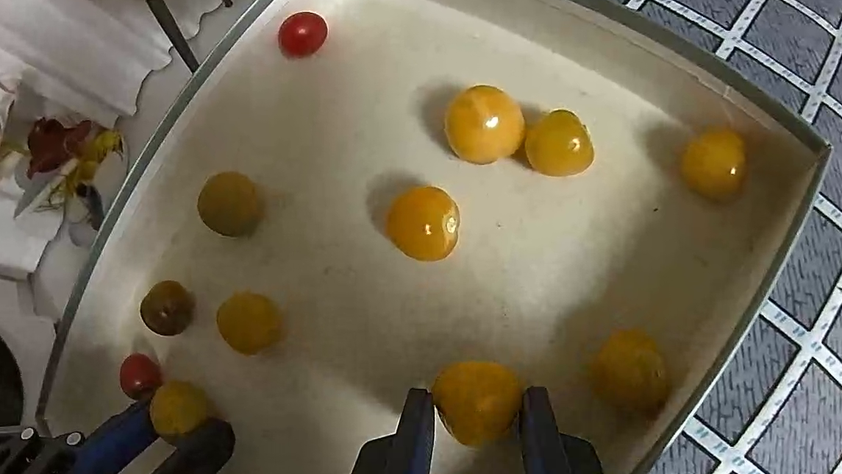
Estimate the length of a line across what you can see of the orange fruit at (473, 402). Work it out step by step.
Physical span ≈ 2.3 cm
Edges: (458, 441), (490, 361)
Apparent span = √((490 - 458)² + (441 - 361)²) = 86 px
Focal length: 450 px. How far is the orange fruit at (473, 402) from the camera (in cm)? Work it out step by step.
Depth = focal length · physical span / apparent span = 450 · 2.3 / 86 = 12.0 cm
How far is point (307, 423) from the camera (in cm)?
14.1
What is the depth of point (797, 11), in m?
0.12
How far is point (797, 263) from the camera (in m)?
0.12
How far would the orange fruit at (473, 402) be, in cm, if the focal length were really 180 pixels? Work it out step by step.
Depth = focal length · physical span / apparent span = 180 · 2.3 / 86 = 4.8 cm
